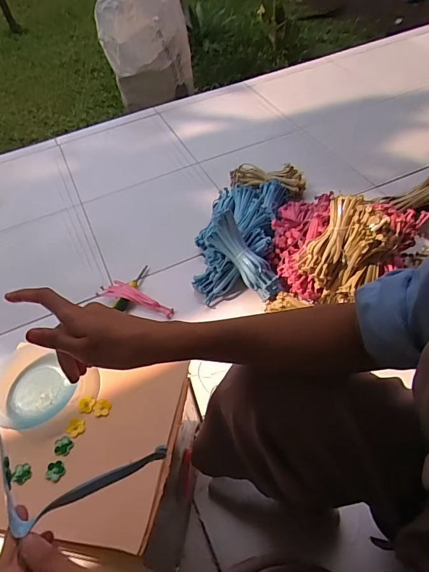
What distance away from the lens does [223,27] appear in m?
2.107

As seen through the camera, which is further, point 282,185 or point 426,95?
point 426,95

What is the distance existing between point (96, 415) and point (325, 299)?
510mm

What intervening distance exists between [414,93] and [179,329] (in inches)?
53.01

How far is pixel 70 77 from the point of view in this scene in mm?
2213

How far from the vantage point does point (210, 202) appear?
1173 mm

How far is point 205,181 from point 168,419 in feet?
2.753

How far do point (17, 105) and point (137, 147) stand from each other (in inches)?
43.50

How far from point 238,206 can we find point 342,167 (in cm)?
50.1

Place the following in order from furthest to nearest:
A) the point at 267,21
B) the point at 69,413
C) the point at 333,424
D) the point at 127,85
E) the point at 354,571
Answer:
the point at 267,21 → the point at 127,85 → the point at 354,571 → the point at 69,413 → the point at 333,424

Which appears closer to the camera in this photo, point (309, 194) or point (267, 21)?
point (309, 194)

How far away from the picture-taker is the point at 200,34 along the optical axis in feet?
7.238

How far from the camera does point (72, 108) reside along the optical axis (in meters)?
2.049

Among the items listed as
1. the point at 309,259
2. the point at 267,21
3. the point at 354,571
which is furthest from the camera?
the point at 267,21

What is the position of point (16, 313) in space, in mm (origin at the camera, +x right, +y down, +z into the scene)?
(-666, 93, 1358)

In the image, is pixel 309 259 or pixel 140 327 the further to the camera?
pixel 309 259

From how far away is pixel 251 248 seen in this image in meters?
0.919

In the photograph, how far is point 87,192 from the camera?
3.956 feet

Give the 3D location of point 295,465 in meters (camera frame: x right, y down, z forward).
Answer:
(0.077, 0.172, 0.386)

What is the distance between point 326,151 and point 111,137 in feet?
2.374

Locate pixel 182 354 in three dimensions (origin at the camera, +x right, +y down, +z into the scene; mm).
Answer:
(-27, 59, 347)

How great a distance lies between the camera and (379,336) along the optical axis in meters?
0.336

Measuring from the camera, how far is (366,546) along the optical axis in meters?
0.615
